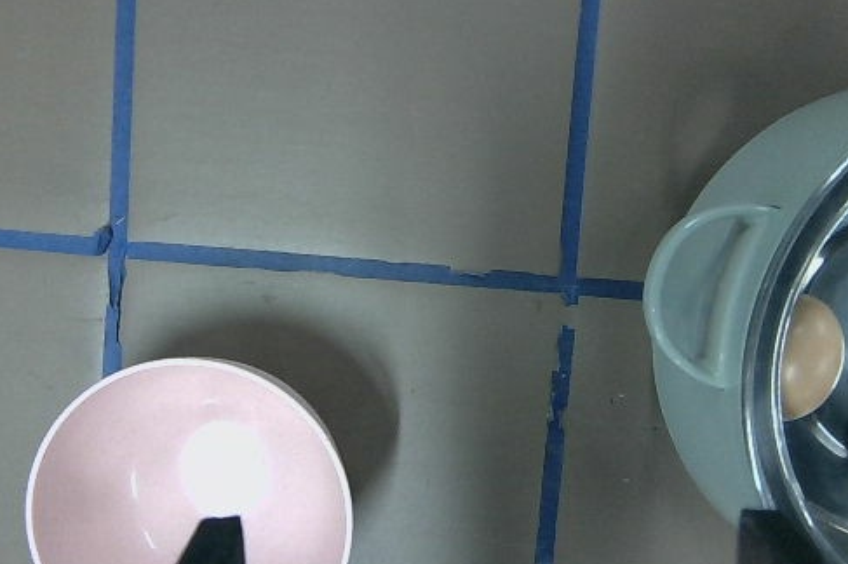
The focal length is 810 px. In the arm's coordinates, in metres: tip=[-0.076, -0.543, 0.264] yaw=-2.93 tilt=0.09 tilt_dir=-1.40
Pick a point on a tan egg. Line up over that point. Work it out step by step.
Tan egg: at (810, 359)
Going straight down, the gripper lands at: (449, 340)
Gap right in the image ≈ 0.154 m
Gap up in the image ≈ 0.000 m
Image right, in the arm's axes = (cos(yaw), sin(yaw)) = (cos(-2.93), sin(-2.93)) = (-0.978, -0.210)
Image up, in the arm's axes = (-sin(yaw), cos(yaw)) = (0.210, -0.978)
Move = gap right × image right + gap up × image up = 0.154 × (-0.978, -0.210) + 0.000 × (0.210, -0.978) = (-0.151, -0.032) m
New position = tip + move = (-0.076, -0.543) + (-0.151, -0.032) = (-0.227, -0.575) m
Length of the move = √((-0.151)² + (-0.032)²) = 0.154 m
Lined up already (within 0.02 m)? 0.154 ≥ 0.02, so no
